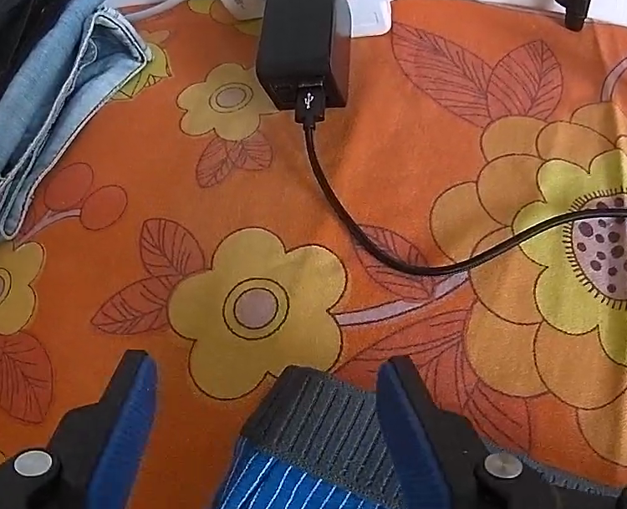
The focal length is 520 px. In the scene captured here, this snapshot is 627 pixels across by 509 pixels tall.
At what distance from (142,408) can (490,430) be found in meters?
0.121

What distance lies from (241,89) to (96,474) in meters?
0.250

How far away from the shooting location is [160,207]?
0.246 m

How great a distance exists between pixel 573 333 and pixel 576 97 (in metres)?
0.139

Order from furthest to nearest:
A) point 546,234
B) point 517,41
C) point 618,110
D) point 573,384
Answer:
point 517,41
point 618,110
point 546,234
point 573,384

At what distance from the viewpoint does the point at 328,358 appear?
0.624 ft

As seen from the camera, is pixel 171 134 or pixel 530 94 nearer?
pixel 530 94

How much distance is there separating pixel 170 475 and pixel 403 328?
102mm

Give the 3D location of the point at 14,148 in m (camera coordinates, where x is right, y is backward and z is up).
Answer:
(-0.170, -0.255, 0.060)

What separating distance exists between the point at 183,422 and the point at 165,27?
29.3 centimetres

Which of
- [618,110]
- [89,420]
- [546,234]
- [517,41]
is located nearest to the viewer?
[89,420]

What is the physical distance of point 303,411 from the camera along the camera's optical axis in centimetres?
15.0

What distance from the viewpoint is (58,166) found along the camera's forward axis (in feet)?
0.917

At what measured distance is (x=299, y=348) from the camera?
19.4cm

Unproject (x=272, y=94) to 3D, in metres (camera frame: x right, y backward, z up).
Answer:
(-0.020, -0.250, 0.080)

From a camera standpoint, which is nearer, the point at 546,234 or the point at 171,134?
the point at 546,234

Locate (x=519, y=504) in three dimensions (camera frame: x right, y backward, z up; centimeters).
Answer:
(3.4, -7.1, -4.0)

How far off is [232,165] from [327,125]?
5.2cm

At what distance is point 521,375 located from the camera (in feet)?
0.573

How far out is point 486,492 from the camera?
7.7 centimetres

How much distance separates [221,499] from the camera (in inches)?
5.68

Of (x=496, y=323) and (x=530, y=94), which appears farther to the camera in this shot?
(x=530, y=94)

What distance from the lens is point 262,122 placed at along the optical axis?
26.7cm
